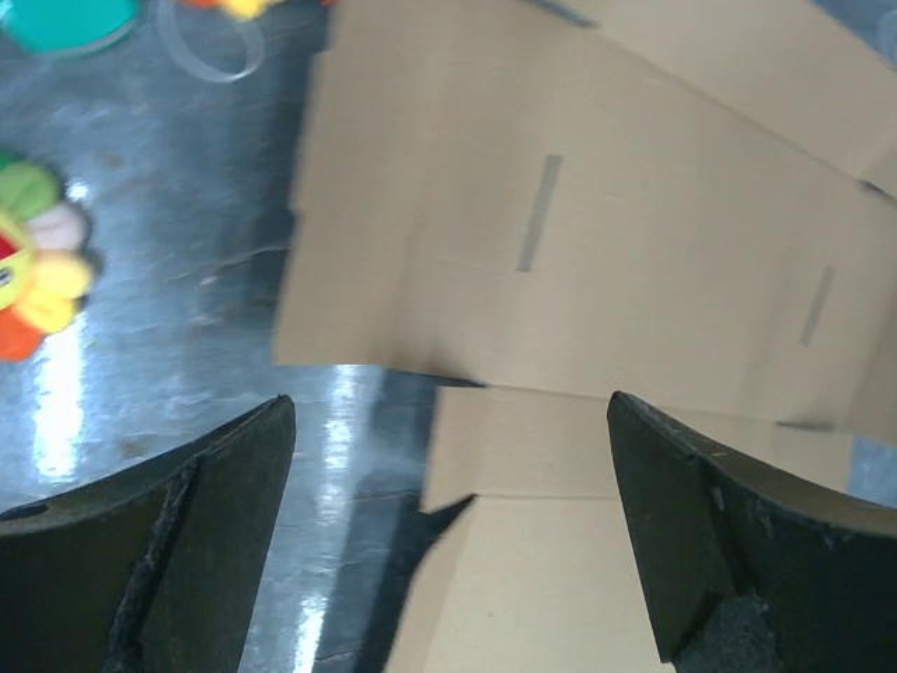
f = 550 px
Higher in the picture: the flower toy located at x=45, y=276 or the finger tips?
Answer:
The flower toy located at x=45, y=276.
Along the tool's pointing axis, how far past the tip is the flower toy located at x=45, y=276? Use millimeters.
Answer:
52 millimeters.
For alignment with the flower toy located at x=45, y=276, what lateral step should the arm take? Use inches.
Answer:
Left: 5.4 inches.
